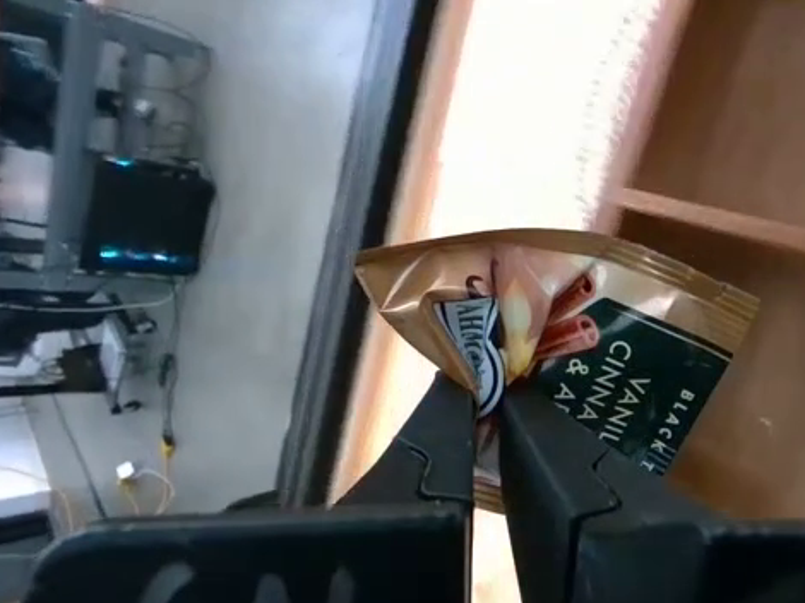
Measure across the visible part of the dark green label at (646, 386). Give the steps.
Physical size ≈ 2.5 cm
Endpoints: (584, 350), (697, 416)
Size in the image = √((697 − 584)² + (416 − 350)²) = 131 px
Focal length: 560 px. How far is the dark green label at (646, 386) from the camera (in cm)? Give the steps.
Distance from the camera = focal length × physical size / size in the image = 560 × 2.5 / 131 = 10.7 cm
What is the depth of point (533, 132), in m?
0.23
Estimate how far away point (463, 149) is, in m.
0.25
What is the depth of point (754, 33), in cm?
13.6
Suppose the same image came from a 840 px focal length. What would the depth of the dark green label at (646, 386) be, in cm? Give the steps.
Distance from the camera = focal length × physical size / size in the image = 840 × 2.5 / 131 = 16.0 cm
